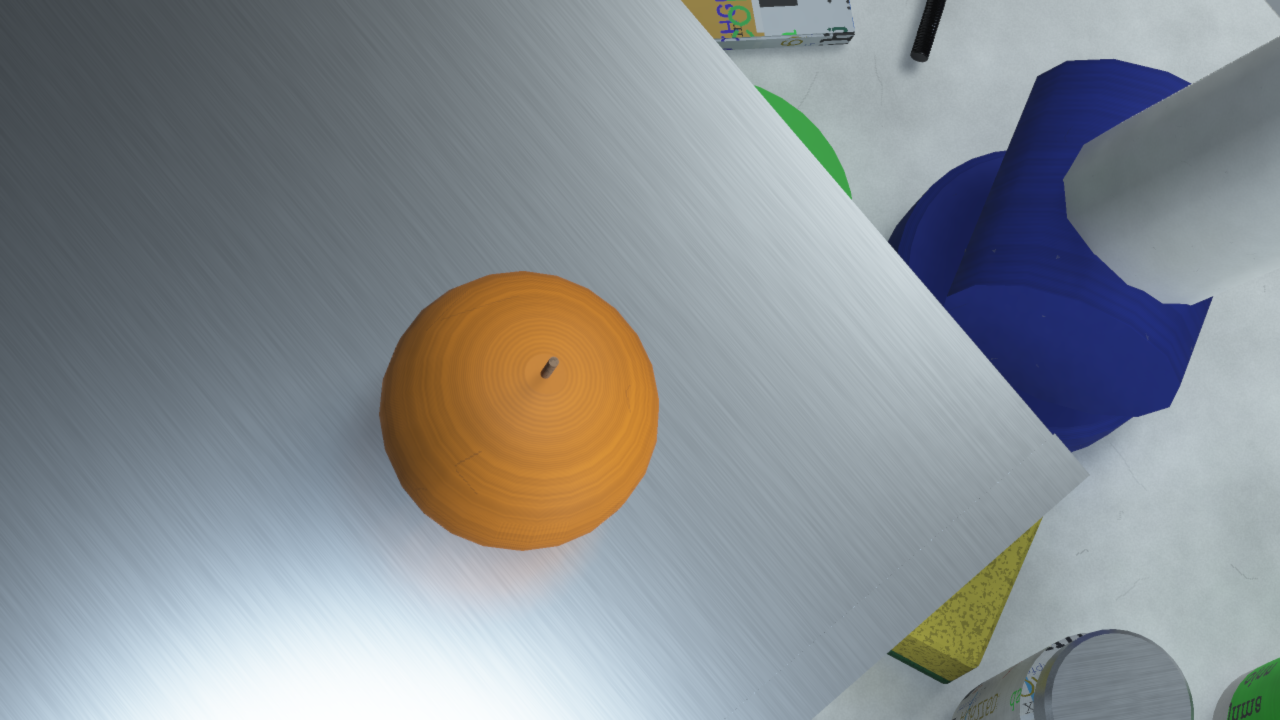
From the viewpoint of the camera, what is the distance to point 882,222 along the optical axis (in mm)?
1164

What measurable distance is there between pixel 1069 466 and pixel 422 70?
0.687 feet

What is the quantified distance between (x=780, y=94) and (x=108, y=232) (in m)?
0.475

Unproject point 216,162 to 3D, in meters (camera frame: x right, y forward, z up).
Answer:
(-0.113, 0.758, 0.053)

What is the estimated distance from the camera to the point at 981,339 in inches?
42.36

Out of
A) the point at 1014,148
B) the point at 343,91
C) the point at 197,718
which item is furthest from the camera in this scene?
the point at 1014,148

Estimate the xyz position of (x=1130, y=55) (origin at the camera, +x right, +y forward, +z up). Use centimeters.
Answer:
(20.9, 121.5, 13.0)

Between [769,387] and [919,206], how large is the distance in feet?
1.222

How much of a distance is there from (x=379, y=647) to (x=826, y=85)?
0.506m

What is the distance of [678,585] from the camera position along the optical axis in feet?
2.471

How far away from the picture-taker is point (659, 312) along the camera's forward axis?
77.5 cm

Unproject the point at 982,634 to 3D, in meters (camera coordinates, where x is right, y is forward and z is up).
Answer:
(0.130, 1.083, -0.104)

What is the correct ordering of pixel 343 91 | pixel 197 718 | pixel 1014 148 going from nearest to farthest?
pixel 197 718, pixel 343 91, pixel 1014 148

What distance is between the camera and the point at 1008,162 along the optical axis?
42.21 inches

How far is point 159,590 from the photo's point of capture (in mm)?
721

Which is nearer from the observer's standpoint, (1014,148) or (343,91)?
(343,91)

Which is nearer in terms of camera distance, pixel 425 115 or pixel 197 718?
pixel 197 718

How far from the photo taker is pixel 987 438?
0.787m

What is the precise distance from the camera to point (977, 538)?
0.777 meters

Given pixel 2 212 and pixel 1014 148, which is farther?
pixel 1014 148

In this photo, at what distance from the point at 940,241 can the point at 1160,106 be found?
0.153 m

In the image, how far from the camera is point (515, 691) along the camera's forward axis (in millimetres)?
735

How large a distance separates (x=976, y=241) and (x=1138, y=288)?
0.221 feet
